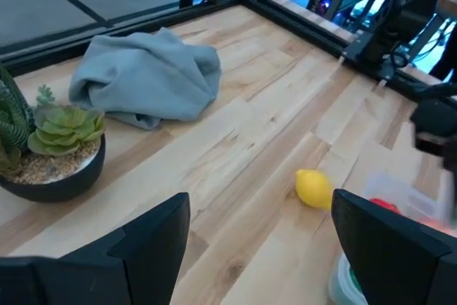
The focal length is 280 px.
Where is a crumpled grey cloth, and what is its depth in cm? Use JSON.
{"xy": [148, 76], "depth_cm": 36.7}
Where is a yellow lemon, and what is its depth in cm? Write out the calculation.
Location: (314, 188)
Edge pixels: (310, 206), (315, 169)
Size in the image = √((315 − 310)² + (206 − 169)²) = 37 px
Real size ≈ 4.7 cm
Distance from the camera = focal length × real size ÷ size in the image = 280 × 4.7 ÷ 37 = 35.6 cm
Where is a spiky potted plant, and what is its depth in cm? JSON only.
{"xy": [33, 145], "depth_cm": 24.0}
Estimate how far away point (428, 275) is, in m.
0.058
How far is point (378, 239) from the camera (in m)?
0.075
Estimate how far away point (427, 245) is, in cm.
6.1
